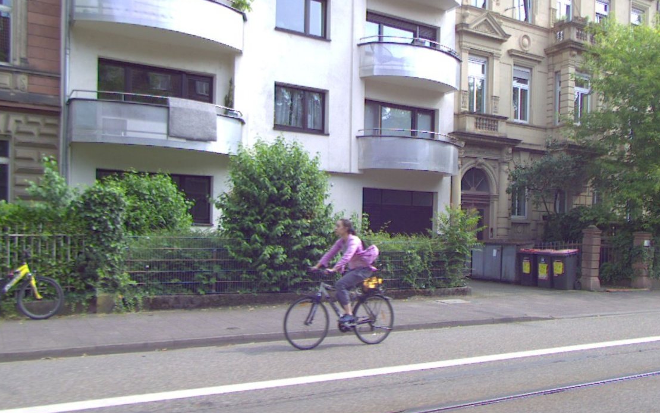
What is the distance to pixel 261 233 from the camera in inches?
458

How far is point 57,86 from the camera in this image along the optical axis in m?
15.0

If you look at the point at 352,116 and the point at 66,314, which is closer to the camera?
the point at 66,314

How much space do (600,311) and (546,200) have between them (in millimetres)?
12956

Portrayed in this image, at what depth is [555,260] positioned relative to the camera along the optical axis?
1648 cm

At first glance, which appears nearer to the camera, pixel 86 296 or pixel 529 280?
pixel 86 296

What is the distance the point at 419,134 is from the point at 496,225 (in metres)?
5.73

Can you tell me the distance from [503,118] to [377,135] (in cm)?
701

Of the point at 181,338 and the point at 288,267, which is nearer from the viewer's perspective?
the point at 181,338

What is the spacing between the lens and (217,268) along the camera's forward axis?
36.9 ft

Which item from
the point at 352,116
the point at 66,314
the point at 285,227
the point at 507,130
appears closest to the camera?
the point at 66,314

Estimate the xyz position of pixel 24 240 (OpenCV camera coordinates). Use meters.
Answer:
(-4.95, 0.54, 9.46)

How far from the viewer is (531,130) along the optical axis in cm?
2417

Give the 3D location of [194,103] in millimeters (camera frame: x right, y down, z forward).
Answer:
(-3543, -2564, 15481)

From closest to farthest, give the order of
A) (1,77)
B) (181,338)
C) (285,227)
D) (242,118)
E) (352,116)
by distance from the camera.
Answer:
(181,338), (285,227), (1,77), (242,118), (352,116)

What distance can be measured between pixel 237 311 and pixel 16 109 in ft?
28.2

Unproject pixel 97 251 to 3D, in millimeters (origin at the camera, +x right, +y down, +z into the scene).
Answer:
(-3975, 736, 9950)

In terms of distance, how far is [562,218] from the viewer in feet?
72.2

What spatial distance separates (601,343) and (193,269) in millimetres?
7002

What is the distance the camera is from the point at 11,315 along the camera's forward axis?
29.7 feet

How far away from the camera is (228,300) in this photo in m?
11.2

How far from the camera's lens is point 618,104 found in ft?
60.4

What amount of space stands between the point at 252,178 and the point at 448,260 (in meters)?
5.44
